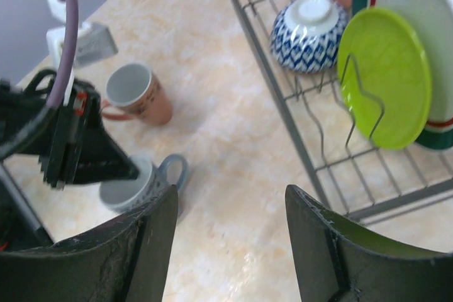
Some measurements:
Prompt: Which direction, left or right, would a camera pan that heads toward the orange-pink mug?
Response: left

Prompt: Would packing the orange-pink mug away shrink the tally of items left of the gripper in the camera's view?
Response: yes

